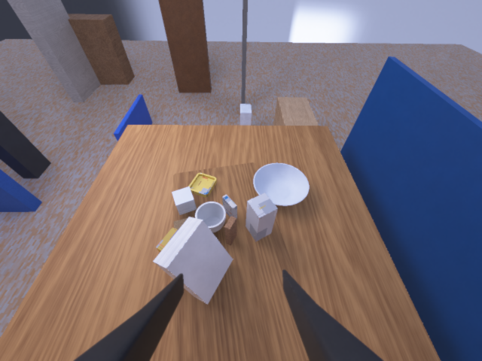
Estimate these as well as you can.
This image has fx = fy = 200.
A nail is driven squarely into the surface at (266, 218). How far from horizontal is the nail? 1 degree
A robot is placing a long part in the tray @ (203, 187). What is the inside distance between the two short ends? 0.063 metres
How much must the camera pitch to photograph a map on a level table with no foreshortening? 40 degrees
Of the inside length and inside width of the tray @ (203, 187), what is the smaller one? 0.057 metres
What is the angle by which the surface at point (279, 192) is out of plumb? 90 degrees
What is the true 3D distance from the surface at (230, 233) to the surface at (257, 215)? 0.083 metres
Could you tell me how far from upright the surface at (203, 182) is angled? 90 degrees
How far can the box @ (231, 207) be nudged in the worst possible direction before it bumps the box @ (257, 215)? 0.033 metres
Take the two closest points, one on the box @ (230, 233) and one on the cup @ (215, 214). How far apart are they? 0.020 metres
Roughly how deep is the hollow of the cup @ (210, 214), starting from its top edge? 0.049 metres
